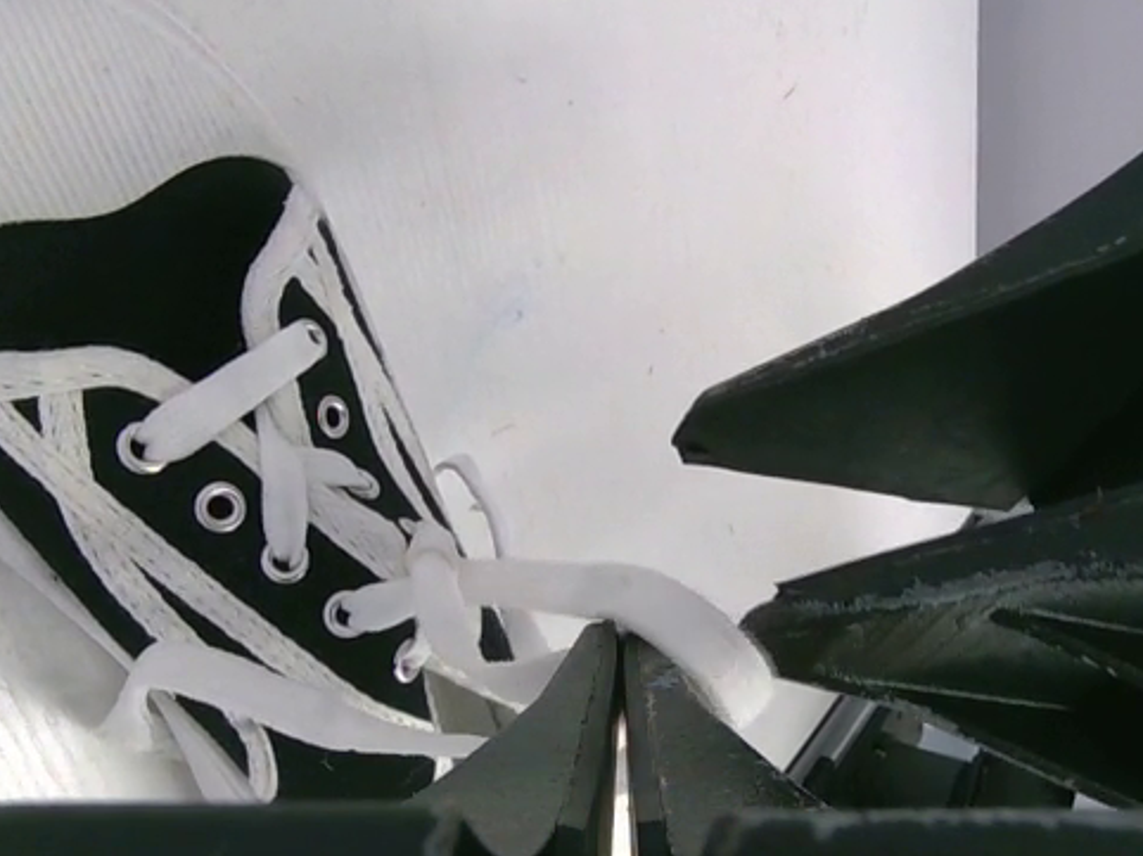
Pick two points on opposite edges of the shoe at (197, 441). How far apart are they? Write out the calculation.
Actual size ≈ 8.3 cm
Opposite edges: (38, 587), (357, 296)
Size in the image = √((357 − 38)² + (587 − 296)²) = 432 px
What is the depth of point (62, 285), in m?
0.15
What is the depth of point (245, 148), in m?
0.17
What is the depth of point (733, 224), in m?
0.39
